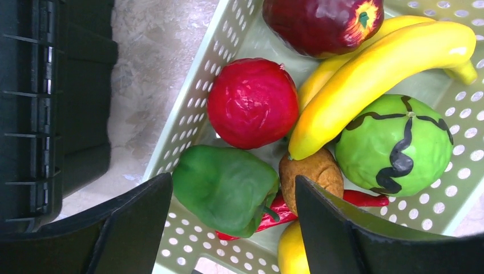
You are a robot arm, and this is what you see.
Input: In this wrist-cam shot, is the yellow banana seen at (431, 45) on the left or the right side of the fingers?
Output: Right, no doubt.
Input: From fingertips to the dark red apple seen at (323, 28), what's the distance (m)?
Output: The dark red apple seen at (323, 28) is 0.113 m away.
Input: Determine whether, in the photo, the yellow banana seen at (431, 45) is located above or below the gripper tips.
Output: In the photo, the yellow banana seen at (431, 45) is above the gripper tips.
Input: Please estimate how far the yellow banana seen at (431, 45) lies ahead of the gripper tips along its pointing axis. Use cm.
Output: 7.3 cm ahead.
